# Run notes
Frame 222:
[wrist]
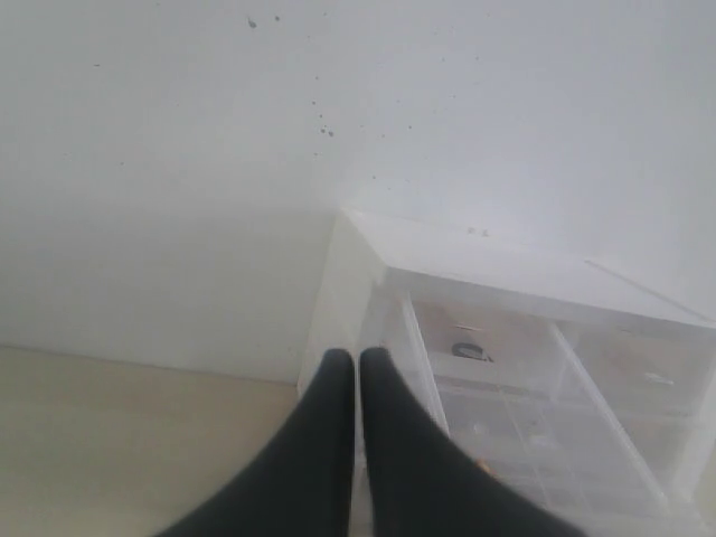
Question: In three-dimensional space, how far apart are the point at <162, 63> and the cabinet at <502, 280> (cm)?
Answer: 40.2

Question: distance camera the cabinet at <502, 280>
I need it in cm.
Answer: 45.5

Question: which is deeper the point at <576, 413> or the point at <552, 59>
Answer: point at <552, 59>

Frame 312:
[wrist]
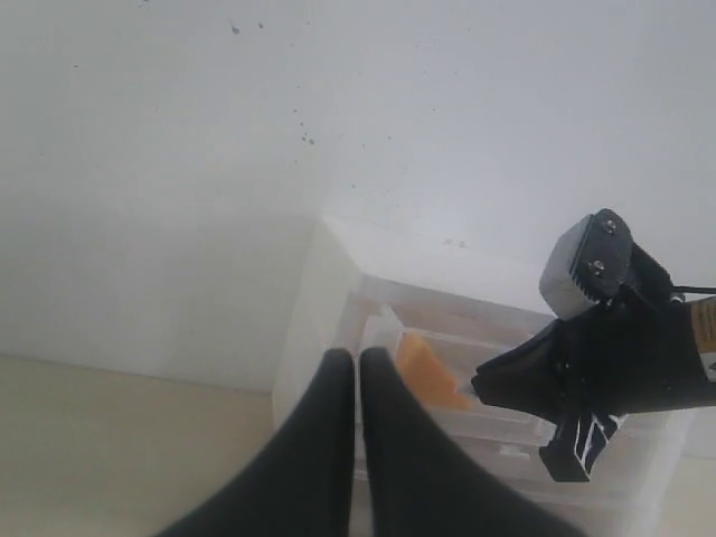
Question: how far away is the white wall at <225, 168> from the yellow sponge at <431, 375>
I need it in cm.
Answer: 31.7

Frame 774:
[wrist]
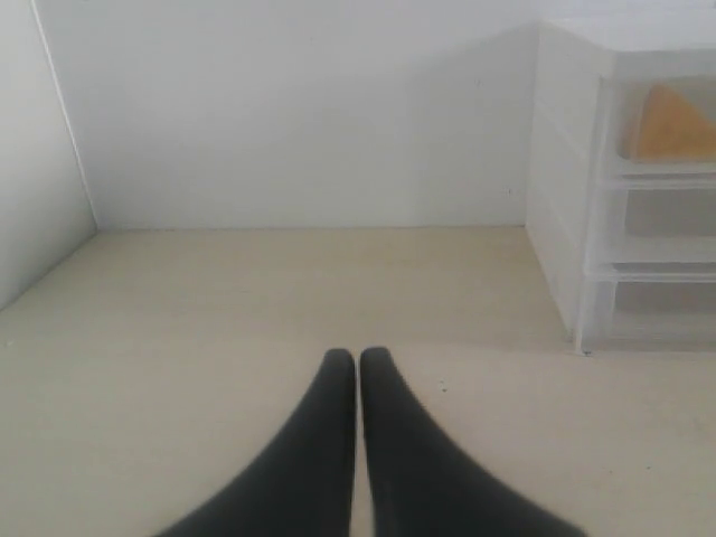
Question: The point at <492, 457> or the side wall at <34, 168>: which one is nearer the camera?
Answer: point at <492, 457>

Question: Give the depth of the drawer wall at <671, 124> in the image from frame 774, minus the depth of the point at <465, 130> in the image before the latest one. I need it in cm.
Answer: -26.0

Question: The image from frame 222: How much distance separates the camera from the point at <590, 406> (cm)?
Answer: 48.7

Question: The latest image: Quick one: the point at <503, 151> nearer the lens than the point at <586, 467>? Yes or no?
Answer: no

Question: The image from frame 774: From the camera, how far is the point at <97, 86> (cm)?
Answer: 65.8

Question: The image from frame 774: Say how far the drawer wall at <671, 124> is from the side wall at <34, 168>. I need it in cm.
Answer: 62.9

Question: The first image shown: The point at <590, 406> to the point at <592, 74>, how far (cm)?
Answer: 36.7

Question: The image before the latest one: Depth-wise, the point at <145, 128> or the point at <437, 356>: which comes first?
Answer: point at <437, 356>

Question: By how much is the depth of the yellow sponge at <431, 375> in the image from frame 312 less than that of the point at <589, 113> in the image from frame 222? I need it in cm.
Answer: 18.6

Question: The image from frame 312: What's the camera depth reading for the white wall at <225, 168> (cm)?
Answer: 60.2

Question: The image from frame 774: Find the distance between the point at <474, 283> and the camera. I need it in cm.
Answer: 56.5

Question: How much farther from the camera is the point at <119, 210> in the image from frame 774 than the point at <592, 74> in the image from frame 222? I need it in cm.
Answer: 10.6

